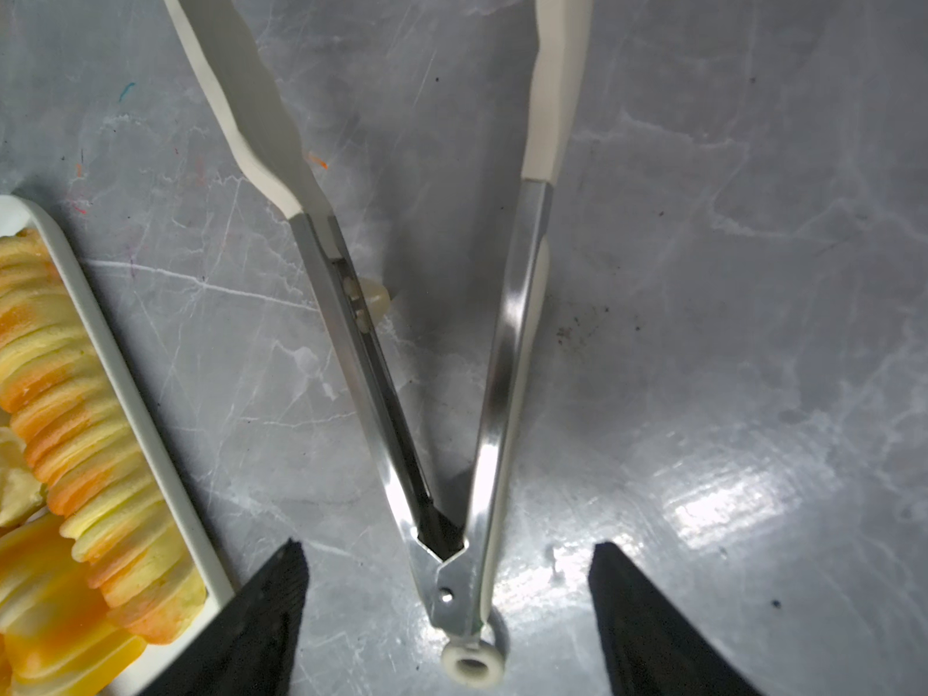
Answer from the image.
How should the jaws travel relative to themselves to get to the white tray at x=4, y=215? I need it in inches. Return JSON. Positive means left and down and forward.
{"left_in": 9.2, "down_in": -1.9, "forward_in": 6.1}
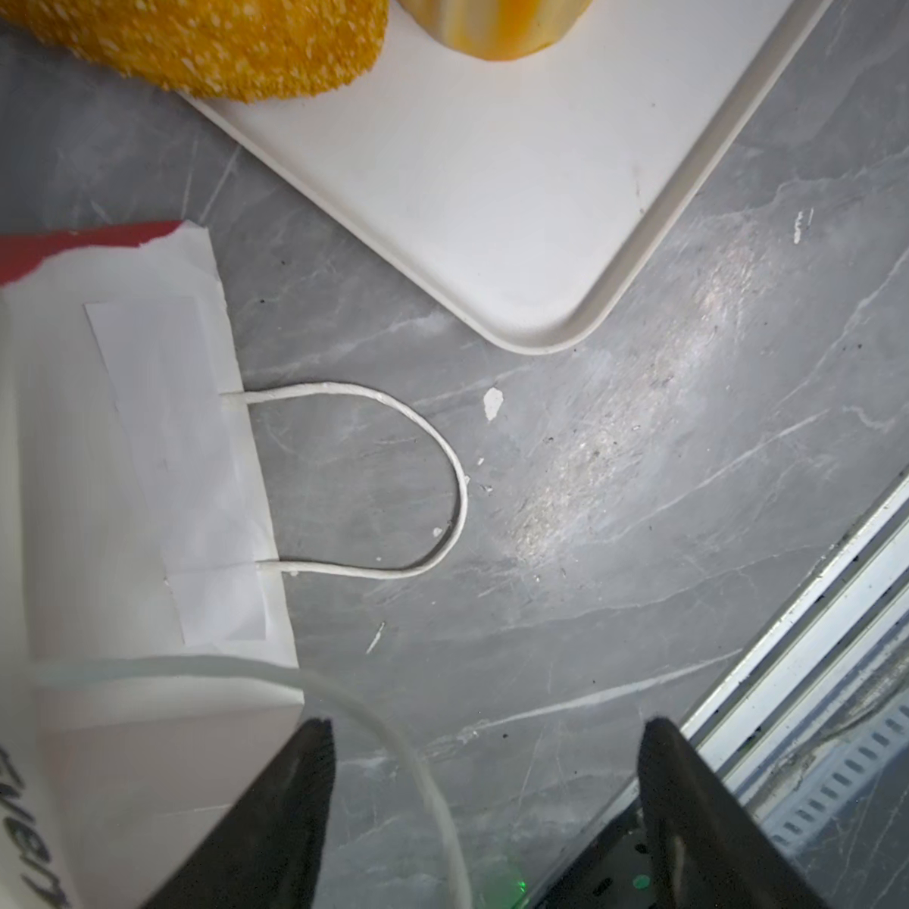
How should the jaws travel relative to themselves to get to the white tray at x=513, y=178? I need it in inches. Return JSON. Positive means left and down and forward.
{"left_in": -0.4, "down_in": -3.6, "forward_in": 6.4}
